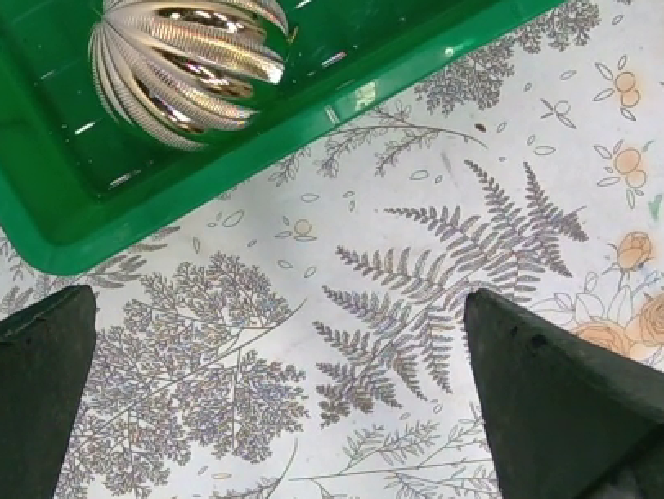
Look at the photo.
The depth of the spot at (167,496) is 12 in.
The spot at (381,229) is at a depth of 12 in.
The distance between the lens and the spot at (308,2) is 11 in.
